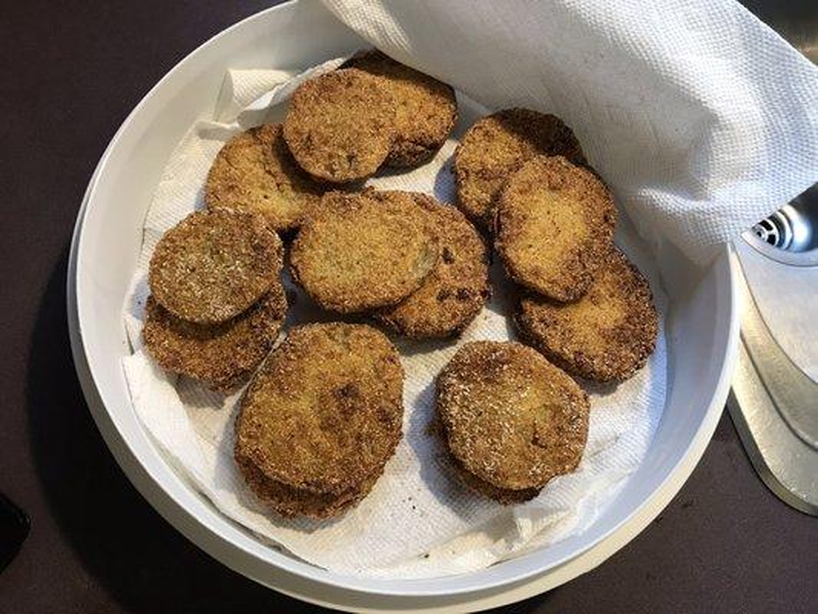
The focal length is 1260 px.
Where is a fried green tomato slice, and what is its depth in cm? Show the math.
Pixel: (321, 415)
Edges: (269, 499), (373, 329)
Apparent span = √((373 − 269)² + (499 − 329)²) = 199 px
Physical span ≈ 8.4 cm
Distance from the camera = focal length × physical span / apparent span = 1260 × 8.4 / 199 = 53.2 cm
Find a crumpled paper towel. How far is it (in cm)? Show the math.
Pixel: (418, 470)
Edges: (146, 226), (565, 534)
Apparent span = √((565 − 146)² + (534 − 226)²) = 520 px
Physical span ≈ 22.3 cm
Distance from the camera = focal length × physical span / apparent span = 1260 × 22.3 / 520 = 54.0 cm
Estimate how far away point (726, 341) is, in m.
0.539
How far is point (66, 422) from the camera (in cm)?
56.3
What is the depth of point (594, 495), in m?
0.542
